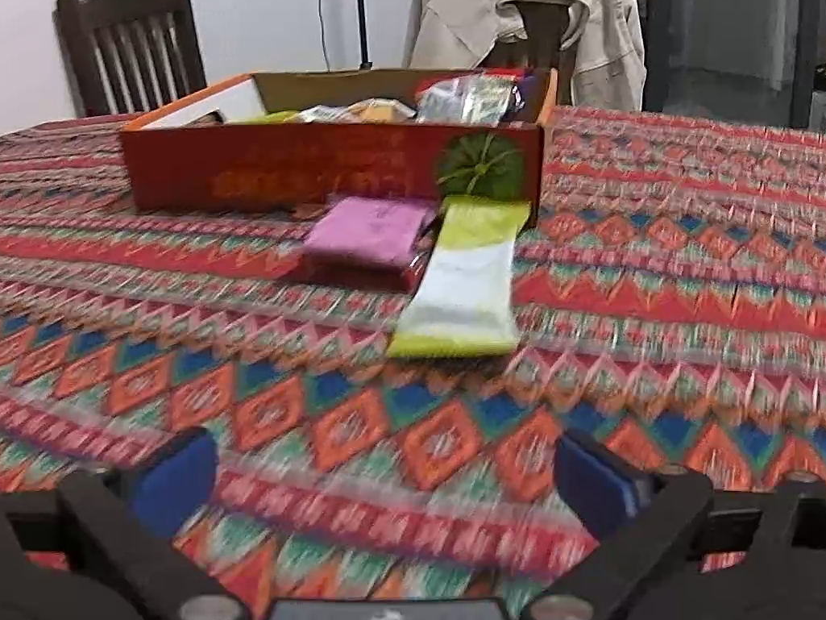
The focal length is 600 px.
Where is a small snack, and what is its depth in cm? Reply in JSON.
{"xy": [465, 99], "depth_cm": 43.3}
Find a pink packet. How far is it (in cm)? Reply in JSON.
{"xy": [362, 230], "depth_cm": 34.6}
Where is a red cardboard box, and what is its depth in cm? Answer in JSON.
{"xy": [196, 154], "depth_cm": 42.1}
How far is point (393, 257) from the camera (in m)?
0.325
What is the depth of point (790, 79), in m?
1.683
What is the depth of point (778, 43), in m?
1.658
